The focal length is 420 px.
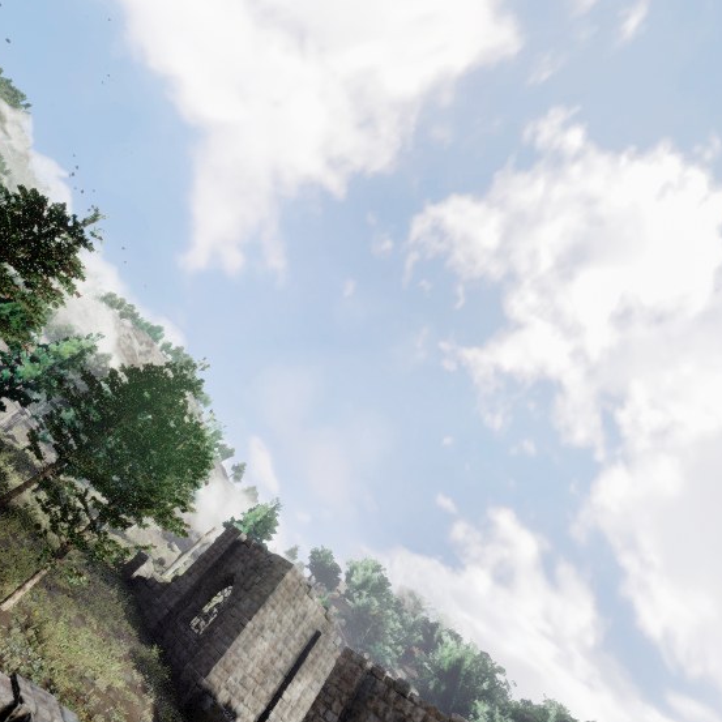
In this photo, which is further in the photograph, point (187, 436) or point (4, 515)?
point (4, 515)

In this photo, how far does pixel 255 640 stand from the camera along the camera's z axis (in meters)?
19.3

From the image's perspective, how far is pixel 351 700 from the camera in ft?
50.4

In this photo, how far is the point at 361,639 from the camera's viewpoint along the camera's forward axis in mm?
63777

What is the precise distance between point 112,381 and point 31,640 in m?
12.2

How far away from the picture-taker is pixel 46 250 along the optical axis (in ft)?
54.7

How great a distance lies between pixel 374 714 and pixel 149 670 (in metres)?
9.05

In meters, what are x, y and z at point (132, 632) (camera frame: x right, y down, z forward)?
(-10.14, 12.08, 18.30)

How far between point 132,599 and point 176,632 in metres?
2.69

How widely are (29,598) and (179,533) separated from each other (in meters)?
5.06

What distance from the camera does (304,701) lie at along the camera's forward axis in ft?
73.6

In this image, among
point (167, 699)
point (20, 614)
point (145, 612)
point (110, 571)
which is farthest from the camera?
point (110, 571)

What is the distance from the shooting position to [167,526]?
14518mm

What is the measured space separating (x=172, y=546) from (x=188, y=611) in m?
36.0

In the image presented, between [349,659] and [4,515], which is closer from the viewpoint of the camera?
[349,659]

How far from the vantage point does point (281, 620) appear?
20.8 metres

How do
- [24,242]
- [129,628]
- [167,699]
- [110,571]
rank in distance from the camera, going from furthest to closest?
[110,571] > [129,628] > [167,699] > [24,242]

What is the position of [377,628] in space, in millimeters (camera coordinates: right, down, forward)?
(2584, 42201, 64984)

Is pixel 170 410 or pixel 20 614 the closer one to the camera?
pixel 20 614

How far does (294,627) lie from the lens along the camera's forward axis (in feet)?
70.6

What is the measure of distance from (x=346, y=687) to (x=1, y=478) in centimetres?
2090

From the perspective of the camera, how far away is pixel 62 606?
14809 mm

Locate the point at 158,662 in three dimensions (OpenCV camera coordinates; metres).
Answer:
(-8.16, 12.18, 16.60)
